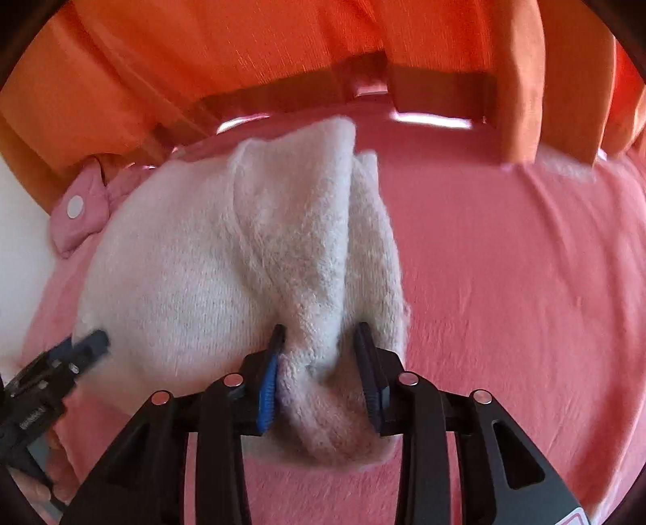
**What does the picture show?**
Black gripper jaws are at a bunched, fuzzy pale cloth lying on smooth pink fabric, with orange fabric hanging behind it.

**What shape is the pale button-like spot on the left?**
It is round.

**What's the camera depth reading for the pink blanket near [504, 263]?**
around 4.8in

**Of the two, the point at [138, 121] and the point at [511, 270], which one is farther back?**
the point at [138, 121]

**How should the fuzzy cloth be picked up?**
Pinch a raised fold gently and lift slowly so the soft knit doesn't snag or stretch.

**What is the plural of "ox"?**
The plural of "ox" is "oxen".

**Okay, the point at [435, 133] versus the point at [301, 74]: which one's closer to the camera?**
the point at [435, 133]

